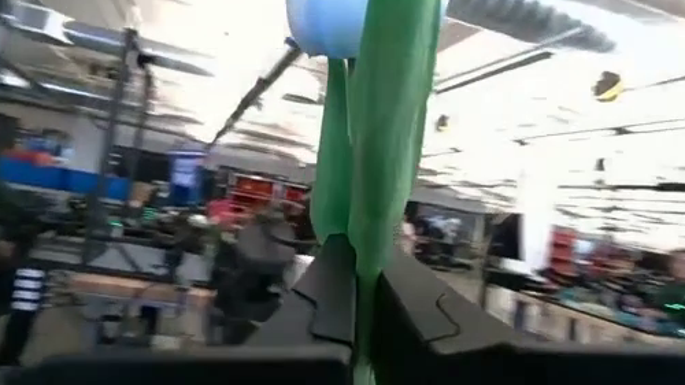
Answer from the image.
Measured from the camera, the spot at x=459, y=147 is 5.07 m away.
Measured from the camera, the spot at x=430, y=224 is 5.01 m away.
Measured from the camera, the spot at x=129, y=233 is 2.31 m away.
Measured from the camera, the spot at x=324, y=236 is 0.11 m away.
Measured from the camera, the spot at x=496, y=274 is 4.24 m away.
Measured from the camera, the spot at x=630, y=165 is 4.51 m away.
